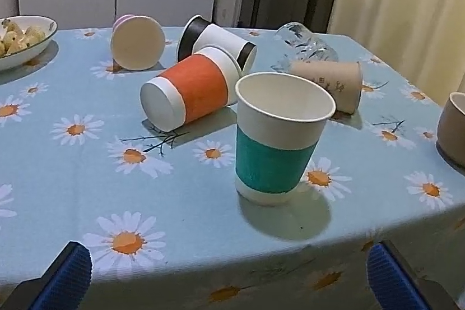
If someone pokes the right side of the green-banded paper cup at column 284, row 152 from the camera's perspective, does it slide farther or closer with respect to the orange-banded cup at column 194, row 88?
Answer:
closer
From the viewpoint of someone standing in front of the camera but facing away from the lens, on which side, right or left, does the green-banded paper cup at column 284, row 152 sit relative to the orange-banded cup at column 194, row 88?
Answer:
right
